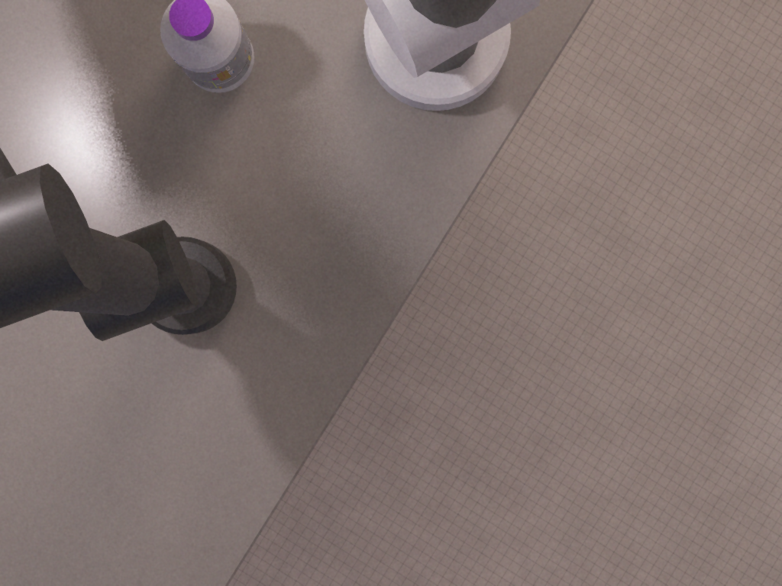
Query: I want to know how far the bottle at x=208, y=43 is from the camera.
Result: 78 cm
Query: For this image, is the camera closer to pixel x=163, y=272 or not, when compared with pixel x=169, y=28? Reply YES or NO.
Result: YES
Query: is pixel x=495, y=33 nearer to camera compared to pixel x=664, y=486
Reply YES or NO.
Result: YES
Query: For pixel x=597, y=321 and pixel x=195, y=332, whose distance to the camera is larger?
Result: pixel x=597, y=321
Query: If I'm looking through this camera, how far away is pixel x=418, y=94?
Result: 85 cm
